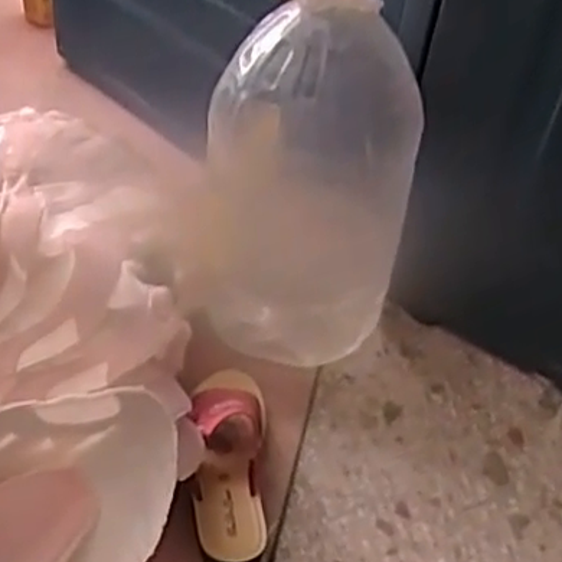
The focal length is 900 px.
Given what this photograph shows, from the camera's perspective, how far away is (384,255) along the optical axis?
36.45 inches

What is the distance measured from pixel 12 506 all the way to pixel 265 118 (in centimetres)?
53.2

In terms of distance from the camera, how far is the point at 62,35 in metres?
1.36

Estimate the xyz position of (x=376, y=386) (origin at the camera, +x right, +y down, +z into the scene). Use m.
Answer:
(0.105, 0.118, 1.000)

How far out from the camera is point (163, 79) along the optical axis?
1291mm

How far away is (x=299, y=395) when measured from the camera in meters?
0.97

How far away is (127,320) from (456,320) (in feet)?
1.45

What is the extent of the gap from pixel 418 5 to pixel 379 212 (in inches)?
7.40

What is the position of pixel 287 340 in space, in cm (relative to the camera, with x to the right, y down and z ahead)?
(0.6, 6.5, 97.5)

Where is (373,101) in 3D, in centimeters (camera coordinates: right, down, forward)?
(8.2, -15.9, 84.9)

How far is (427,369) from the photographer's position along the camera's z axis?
1.02 metres

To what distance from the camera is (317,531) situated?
85.8cm

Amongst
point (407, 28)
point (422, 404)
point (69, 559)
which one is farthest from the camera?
point (422, 404)

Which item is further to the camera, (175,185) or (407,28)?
(175,185)

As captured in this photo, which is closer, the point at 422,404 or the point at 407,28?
the point at 407,28

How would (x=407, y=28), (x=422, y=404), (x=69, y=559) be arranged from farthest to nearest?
(x=422, y=404) > (x=407, y=28) > (x=69, y=559)

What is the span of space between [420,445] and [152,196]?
1.283 feet

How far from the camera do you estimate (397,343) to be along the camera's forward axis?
1036mm

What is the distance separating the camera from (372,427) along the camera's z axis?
0.97 metres

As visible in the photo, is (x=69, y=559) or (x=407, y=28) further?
(x=407, y=28)

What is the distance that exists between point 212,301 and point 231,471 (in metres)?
0.19

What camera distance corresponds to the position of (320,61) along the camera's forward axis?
0.82 metres

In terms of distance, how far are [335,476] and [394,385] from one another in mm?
142
